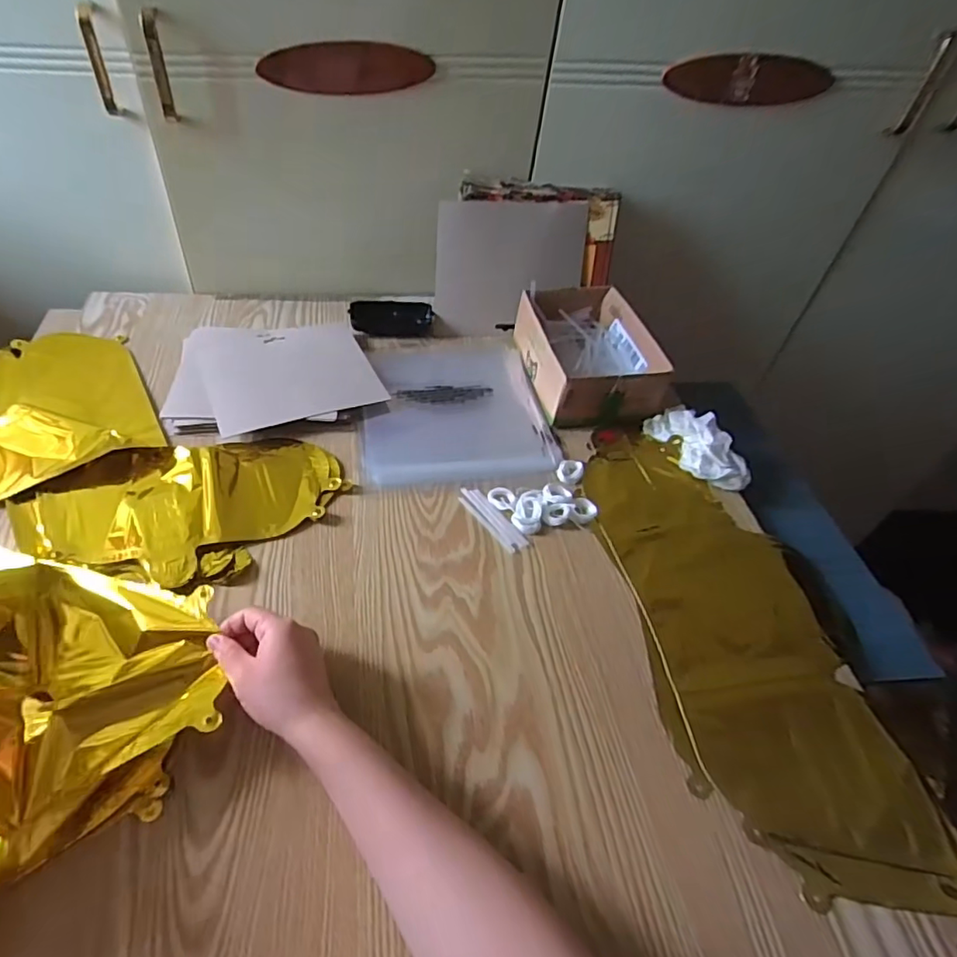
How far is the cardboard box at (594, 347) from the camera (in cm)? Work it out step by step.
Opposite edges: (520, 357), (668, 357)
True size: about 18.1 cm
Apparent size = 668 - 520 = 148 px
Focal length: about 580 px
Depth = focal length * true size / apparent size = 580 * 18.1 / 148 = 70.9 cm
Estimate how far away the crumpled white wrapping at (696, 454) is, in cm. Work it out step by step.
Opposite edges: (665, 411), (746, 486)
True size: about 11.8 cm
Apparent size = sqrt((746 - 665)^2 + (486 - 411)^2) = 110 px
Depth = focal length * true size / apparent size = 580 * 11.8 / 110 = 62.2 cm
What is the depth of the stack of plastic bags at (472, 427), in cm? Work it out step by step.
Opposite edges: (361, 445), (559, 445)
True size: about 23.4 cm
Apparent size = 559 - 361 = 198 px
Depth = focal length * true size / apparent size = 580 * 23.4 / 198 = 68.5 cm
